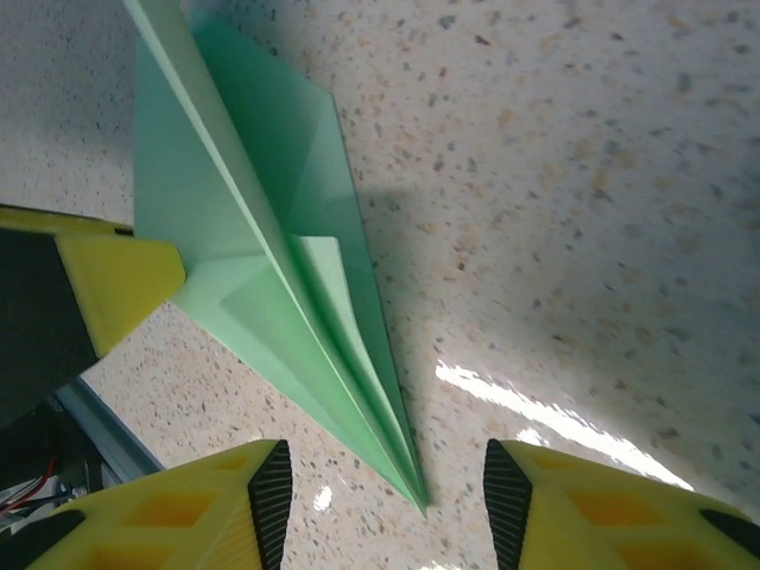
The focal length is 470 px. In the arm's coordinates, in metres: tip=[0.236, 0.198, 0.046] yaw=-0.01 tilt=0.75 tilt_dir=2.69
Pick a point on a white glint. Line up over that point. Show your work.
White glint: pixel (565, 422)
Where the gripper would land: (487, 400)
Gap right in the picture ≈ 0.021 m
Gap up in the picture ≈ 0.000 m
Picture right, in the arm's axes = (cos(yaw), sin(yaw)) = (cos(-0.01), sin(-0.01)) = (1.000, -0.010)
Picture up, in the arm's axes = (-sin(yaw), cos(yaw)) = (0.010, 1.000)
Move = gap right × picture right + gap up × picture up = 0.021 × (1.000, -0.010) + 0.000 × (0.010, 1.000) = (0.021, 0.000) m
New position = tip + move = (0.236, 0.198) + (0.021, 0.000) = (0.257, 0.198) m
Distance to move = √(0.021² + 0.000²) = 0.021 m
Lined up before the move (within 0.02 m)? 0.021 ≥ 0.02, so no
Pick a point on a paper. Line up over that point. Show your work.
Paper: pixel (244, 184)
Where the gripper would land: (487, 400)
Gap right in the picture ≈ -0.062 m
Gap up in the picture ≈ 0.058 m
Picture right, in the arm's axes = (cos(yaw), sin(yaw)) = (cos(-0.01), sin(-0.01)) = (1.000, -0.010)
Picture up, in the arm's axes = (-sin(yaw), cos(yaw)) = (0.010, 1.000)
Move = gap right × picture right + gap up × picture up = -0.062 × (1.000, -0.010) + 0.058 × (0.010, 1.000) = (-0.061, 0.059) m
New position = tip + move = (0.236, 0.198) + (-0.061, 0.059) = (0.175, 0.257) m
Distance to move = √((-0.061)² + 0.059²) = 0.085 m
Lined up before the move (within 0.02 m)? 0.085 ≥ 0.02, so no
